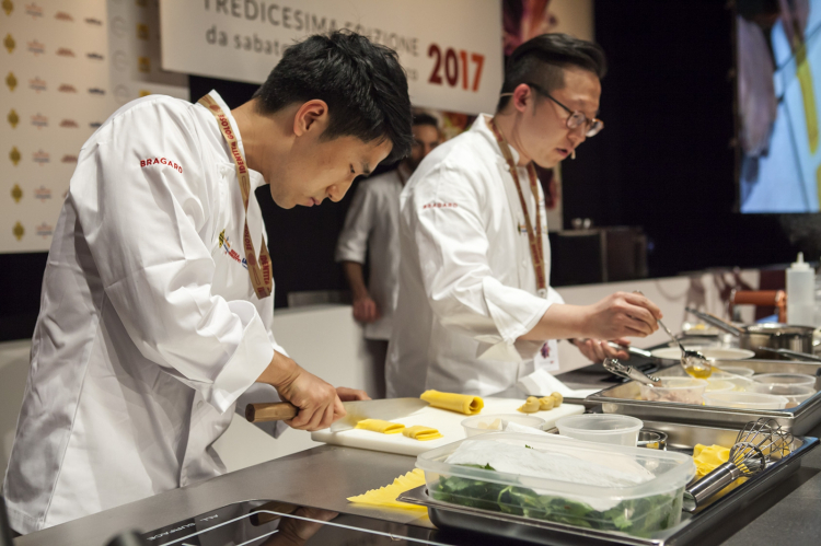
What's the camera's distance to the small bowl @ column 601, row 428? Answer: About 1.63 m.
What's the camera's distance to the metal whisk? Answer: About 1.53 m.
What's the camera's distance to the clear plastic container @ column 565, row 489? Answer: About 1.31 m.
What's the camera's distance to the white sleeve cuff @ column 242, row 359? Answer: About 1.67 m.
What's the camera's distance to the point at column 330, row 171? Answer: About 1.90 m.
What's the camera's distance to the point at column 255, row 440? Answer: About 3.18 m.
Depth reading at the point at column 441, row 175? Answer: About 2.43 m.
